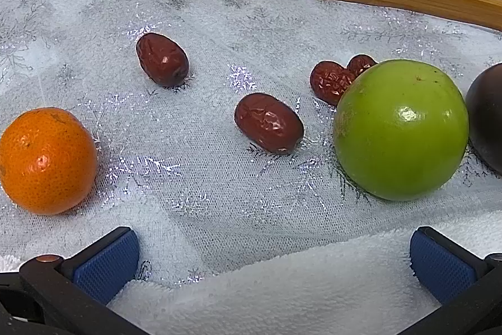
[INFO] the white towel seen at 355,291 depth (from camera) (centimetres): 13
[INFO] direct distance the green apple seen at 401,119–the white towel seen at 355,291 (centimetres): 6
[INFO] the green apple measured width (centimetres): 6
